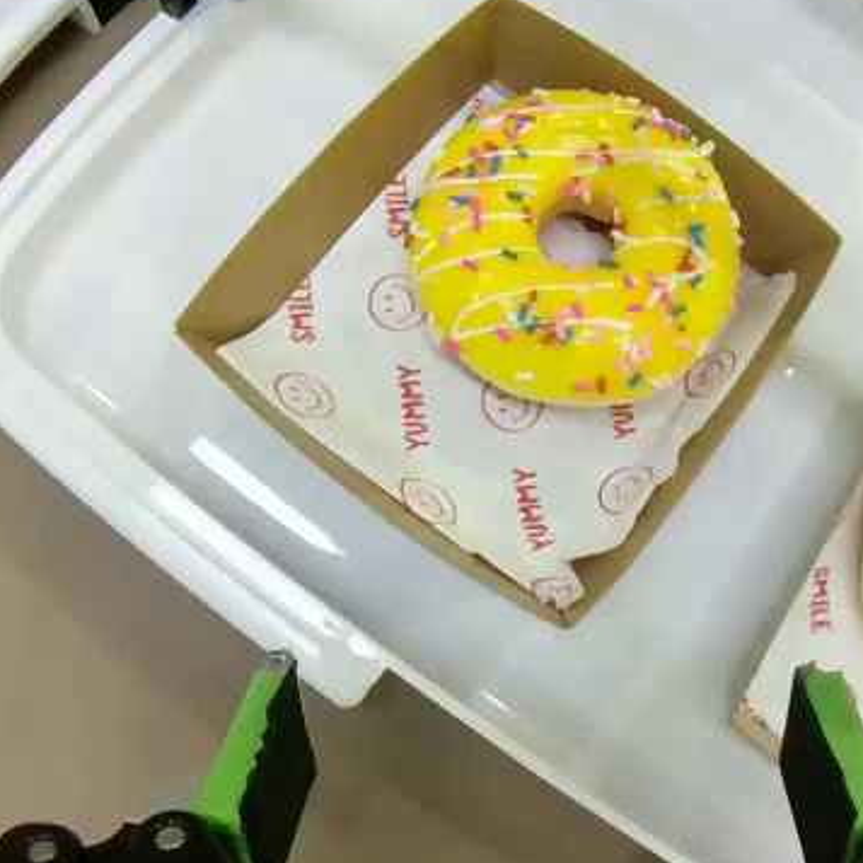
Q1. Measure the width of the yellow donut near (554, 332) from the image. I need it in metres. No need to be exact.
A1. 0.09m

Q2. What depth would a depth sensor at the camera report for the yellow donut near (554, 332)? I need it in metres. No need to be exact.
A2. 0.22m

